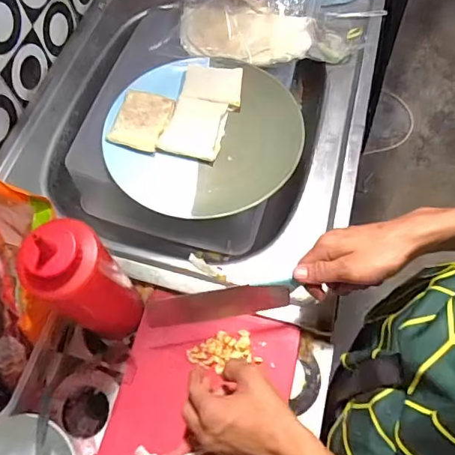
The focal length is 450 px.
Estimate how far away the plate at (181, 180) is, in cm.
61.5
